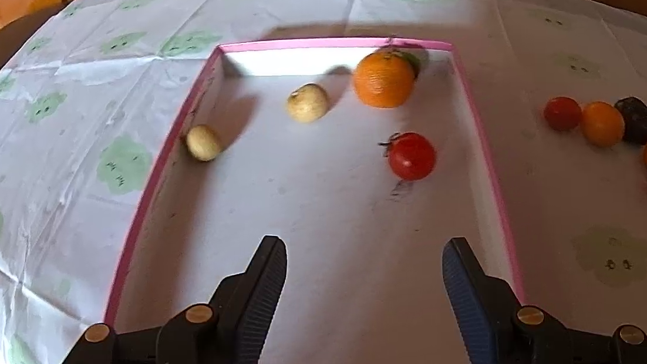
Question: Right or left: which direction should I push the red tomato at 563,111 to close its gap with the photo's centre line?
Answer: left

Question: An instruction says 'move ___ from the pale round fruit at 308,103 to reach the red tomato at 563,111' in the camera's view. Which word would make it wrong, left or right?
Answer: left

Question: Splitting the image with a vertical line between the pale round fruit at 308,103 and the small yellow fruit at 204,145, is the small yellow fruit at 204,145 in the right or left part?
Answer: left

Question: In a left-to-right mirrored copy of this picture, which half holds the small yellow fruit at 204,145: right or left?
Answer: right

